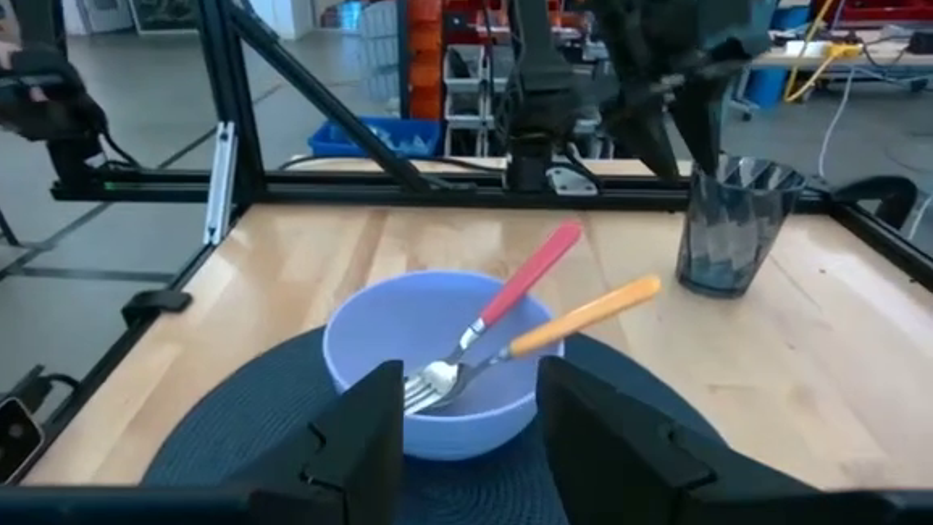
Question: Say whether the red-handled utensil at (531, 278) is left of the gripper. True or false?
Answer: False

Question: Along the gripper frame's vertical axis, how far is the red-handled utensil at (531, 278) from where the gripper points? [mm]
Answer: 63 millimetres down

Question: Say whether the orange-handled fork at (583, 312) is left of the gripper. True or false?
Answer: False

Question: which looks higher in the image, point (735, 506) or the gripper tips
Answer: The gripper tips

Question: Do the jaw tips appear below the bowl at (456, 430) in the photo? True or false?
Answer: False

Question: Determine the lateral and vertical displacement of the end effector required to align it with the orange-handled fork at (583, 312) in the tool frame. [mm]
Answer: 88 millimetres to the right / 68 millimetres down

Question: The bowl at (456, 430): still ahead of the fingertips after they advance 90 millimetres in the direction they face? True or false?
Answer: True

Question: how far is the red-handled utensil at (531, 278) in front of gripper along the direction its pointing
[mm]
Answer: 241 millimetres

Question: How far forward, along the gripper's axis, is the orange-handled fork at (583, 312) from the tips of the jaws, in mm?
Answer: 194 millimetres

